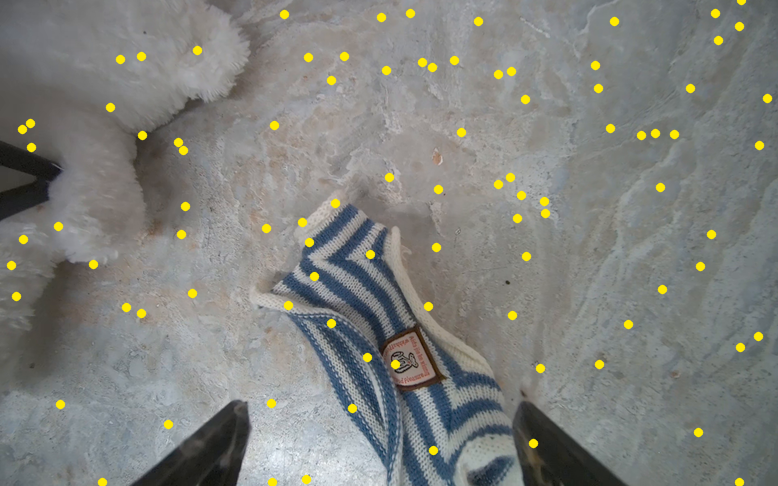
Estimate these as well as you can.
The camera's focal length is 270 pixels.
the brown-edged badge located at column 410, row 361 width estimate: 2.8 centimeters
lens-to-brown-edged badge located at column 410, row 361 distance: 17.1 centimeters
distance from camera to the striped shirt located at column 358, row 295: 18.2 centimeters
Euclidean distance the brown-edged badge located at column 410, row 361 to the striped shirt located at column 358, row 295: 5.2 centimeters
